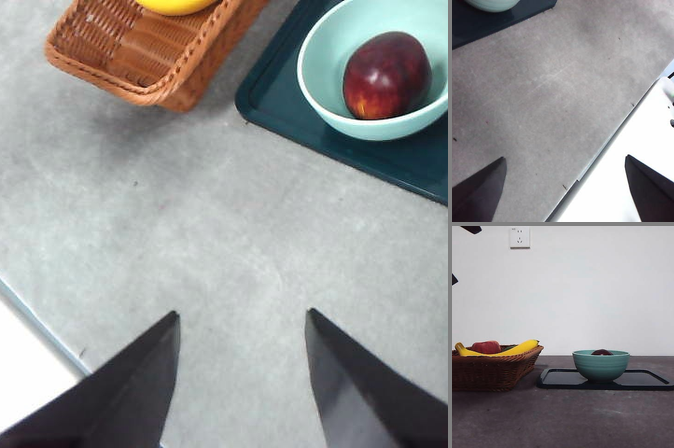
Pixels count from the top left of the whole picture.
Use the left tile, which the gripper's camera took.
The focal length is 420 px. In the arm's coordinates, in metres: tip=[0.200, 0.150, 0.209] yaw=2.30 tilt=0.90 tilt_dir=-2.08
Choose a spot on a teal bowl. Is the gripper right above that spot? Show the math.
Teal bowl: pixel (383, 121)
Where the gripper would land: (349, 386)
Error right in the image ≈ 0.049 m
Error up in the image ≈ 0.152 m
Image right, in the arm's axes = (cos(yaw), sin(yaw)) = (cos(2.30), sin(2.30)) = (-0.666, 0.746)
Image up, in the arm's axes = (-sin(yaw), cos(yaw)) = (-0.746, -0.666)
Move = error right × image right + error up × image up = 0.049 × (-0.666, 0.746) + 0.152 × (-0.746, -0.666) = (-0.146, -0.065) m
Goal = tip + move = (0.200, 0.150) + (-0.146, -0.065) = (0.054, 0.085) m
Distance to move = √((-0.146)² + (-0.065)²) = 0.160 m
Lined up (within 0.02 m)? 0.160 ≥ 0.02, so no
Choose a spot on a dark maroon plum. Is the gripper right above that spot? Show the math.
Dark maroon plum: pixel (386, 74)
Where the gripper would land: (349, 386)
Error right in the image ≈ 0.057 m
Error up in the image ≈ 0.191 m
Image right, in the arm's axes = (cos(yaw), sin(yaw)) = (cos(2.30), sin(2.30)) = (-0.666, 0.746)
Image up, in the arm's axes = (-sin(yaw), cos(yaw)) = (-0.746, -0.666)
Move = error right × image right + error up × image up = 0.057 × (-0.666, 0.746) + 0.191 × (-0.746, -0.666) = (-0.180, -0.085) m
Goal = tip + move = (0.200, 0.150) + (-0.180, -0.085) = (0.020, 0.065) m
Distance to move = √((-0.180)² + (-0.085)²) = 0.199 m
Lined up (within 0.02 m)? 0.199 ≥ 0.02, so no
